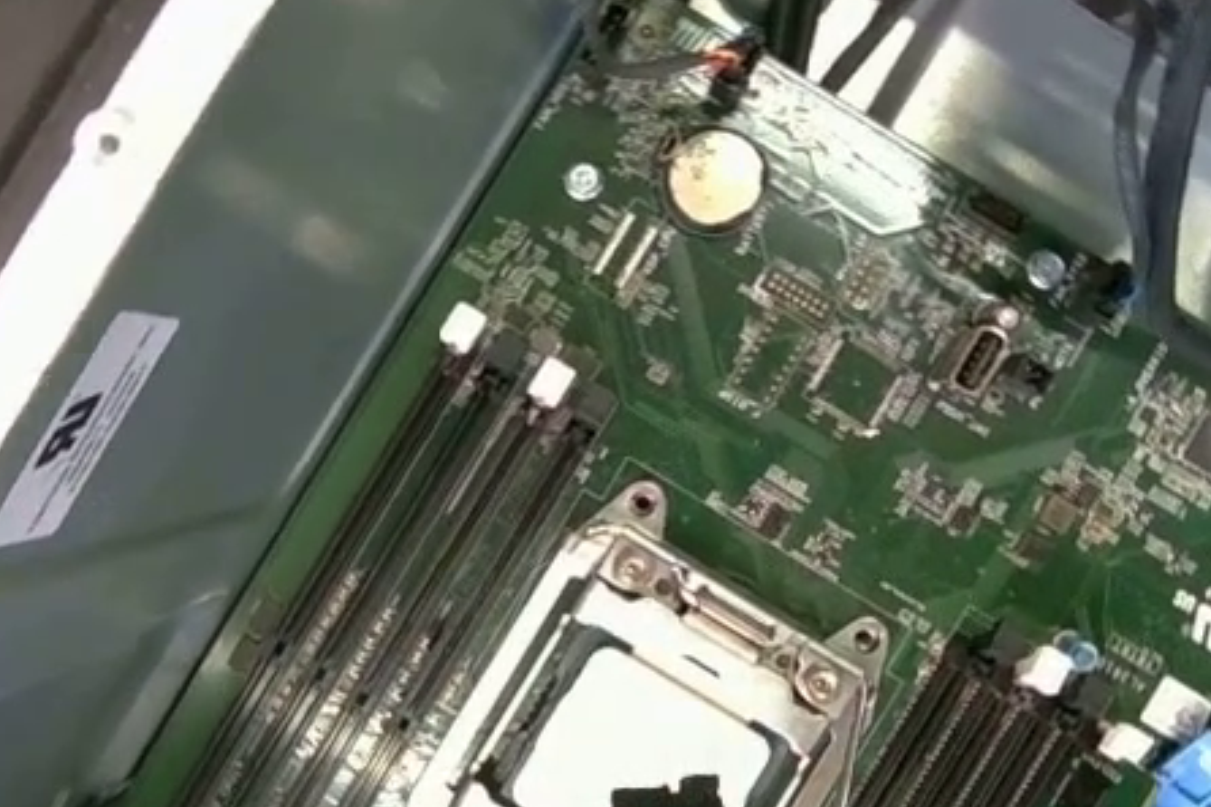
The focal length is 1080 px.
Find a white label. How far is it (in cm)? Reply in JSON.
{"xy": [66, 452], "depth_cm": 11.8}
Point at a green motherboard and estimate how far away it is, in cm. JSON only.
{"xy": [900, 411], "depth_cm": 23.0}
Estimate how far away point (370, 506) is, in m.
0.226
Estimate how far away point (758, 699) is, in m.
0.222
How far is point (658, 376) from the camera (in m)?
0.230
